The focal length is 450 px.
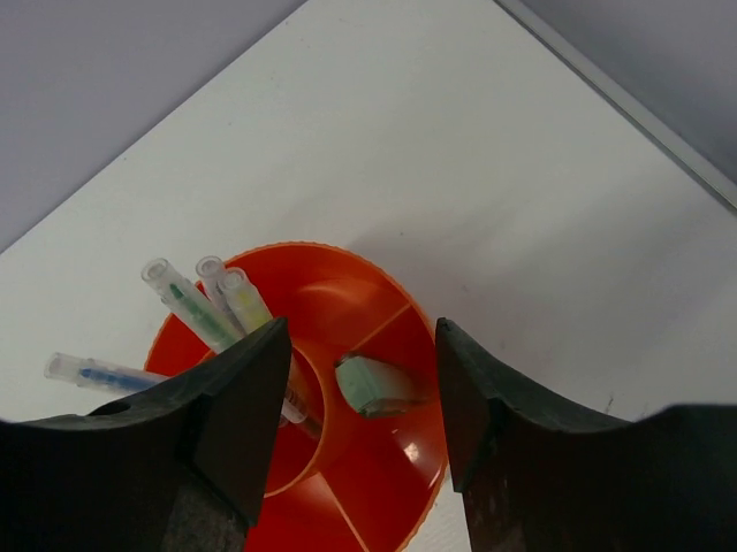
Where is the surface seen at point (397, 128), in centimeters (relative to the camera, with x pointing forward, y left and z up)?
(31.9, -1.4, 10.2)

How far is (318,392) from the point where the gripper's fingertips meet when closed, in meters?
0.06

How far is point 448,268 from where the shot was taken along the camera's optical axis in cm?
28.7

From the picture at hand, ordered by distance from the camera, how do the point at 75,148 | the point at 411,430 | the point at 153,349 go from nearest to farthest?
the point at 153,349 < the point at 411,430 < the point at 75,148

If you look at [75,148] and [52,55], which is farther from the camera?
[75,148]

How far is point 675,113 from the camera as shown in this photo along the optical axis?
296mm

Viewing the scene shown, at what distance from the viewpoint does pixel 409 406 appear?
0.655 feet

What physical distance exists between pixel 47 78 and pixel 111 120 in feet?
0.17

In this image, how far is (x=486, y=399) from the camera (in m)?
0.08

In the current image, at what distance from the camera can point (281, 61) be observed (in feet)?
1.18

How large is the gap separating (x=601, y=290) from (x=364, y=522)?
0.18 m

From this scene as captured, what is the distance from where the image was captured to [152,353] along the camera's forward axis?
0.22m

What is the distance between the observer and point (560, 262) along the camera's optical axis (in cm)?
27.1

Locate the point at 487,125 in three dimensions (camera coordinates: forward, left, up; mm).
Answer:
(303, -73, 99)

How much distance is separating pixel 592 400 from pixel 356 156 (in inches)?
8.54

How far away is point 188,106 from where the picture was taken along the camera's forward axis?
1.219ft

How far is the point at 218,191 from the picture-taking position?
1.130 ft

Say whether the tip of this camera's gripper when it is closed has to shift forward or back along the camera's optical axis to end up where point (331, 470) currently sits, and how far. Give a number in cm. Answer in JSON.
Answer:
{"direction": "forward", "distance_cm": 3.9}

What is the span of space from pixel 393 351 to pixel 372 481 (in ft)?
0.21

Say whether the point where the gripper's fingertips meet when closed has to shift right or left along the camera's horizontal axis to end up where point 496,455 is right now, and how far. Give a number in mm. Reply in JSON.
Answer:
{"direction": "right", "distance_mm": 25}

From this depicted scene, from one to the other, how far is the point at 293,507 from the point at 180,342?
0.11 m

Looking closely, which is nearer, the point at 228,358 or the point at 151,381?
the point at 228,358

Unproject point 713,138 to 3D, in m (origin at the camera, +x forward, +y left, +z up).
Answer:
(0.282, -0.211, 0.085)

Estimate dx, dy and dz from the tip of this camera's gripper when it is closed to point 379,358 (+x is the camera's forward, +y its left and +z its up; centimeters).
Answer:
(4.7, -0.6, -1.8)

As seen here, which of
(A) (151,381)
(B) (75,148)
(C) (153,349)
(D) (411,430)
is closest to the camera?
(A) (151,381)

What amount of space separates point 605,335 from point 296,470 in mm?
184
